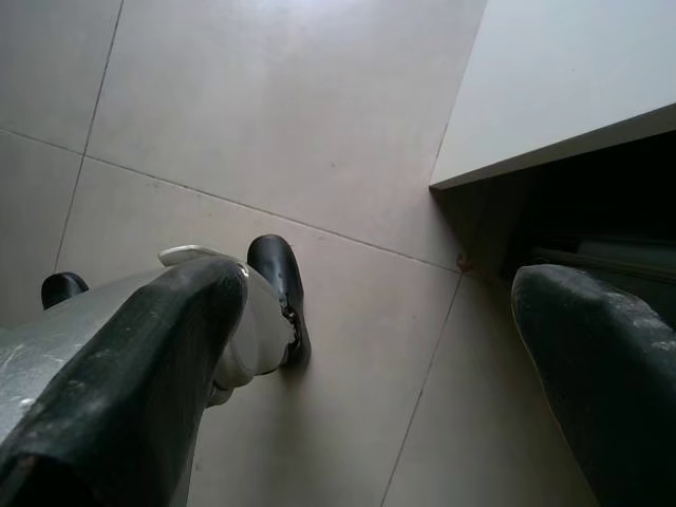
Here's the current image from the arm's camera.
Q: Depth reading at the surface at (400, 224)? (Unit: cm)
A: 64 centimetres
Q: Depth reading at the surface at (294, 18)? (Unit: cm)
A: 62 centimetres
Q: Depth reading at the surface at (569, 302)? (Unit: cm)
A: 8 centimetres
Q: Depth reading at the surface at (481, 34)? (Unit: cm)
A: 57 centimetres
